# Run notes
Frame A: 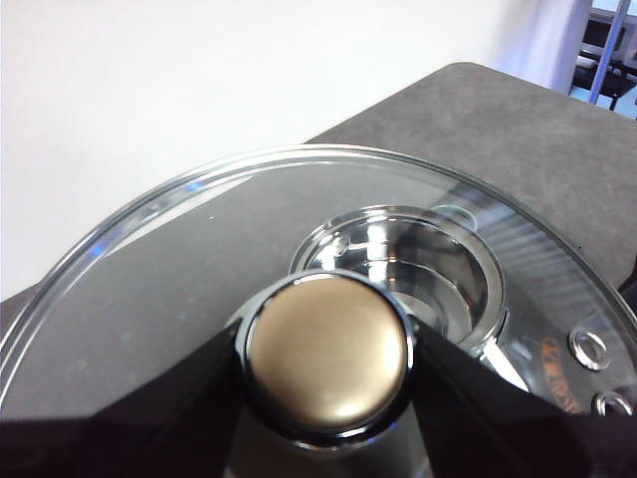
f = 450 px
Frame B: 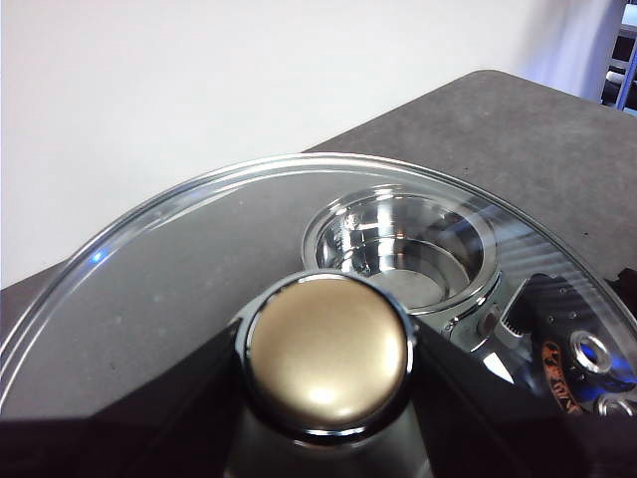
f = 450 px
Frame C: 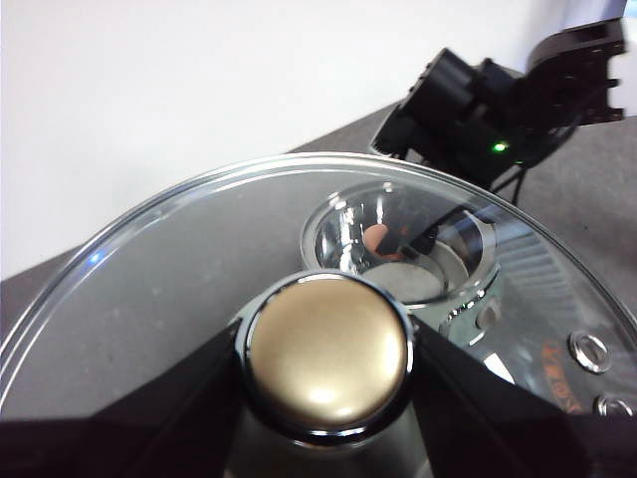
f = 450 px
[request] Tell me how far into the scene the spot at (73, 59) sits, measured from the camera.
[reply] 25.4 inches
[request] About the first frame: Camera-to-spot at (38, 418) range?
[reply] 7.1 inches
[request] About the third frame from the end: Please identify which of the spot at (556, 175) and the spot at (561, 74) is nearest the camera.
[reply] the spot at (556, 175)
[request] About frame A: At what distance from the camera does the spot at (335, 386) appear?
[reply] 3.7 inches
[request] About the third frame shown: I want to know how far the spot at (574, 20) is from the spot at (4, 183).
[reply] 57.7 inches
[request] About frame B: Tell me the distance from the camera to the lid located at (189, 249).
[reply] 7.7 inches
